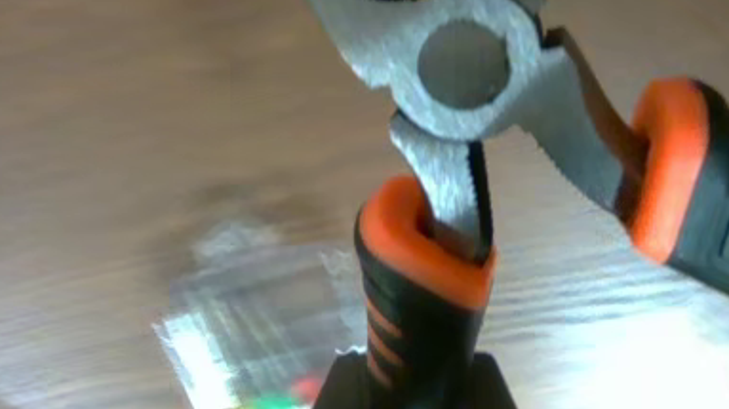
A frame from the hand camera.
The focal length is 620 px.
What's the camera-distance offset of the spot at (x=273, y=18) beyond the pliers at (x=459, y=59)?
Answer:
0.139 metres
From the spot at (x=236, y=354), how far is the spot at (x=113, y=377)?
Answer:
0.056 metres
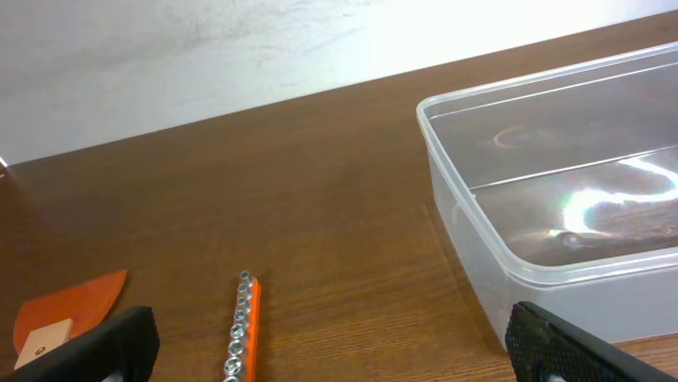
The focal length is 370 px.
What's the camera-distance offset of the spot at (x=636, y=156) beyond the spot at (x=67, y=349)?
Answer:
0.271 metres
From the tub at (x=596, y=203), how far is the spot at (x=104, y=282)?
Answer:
0.456 metres
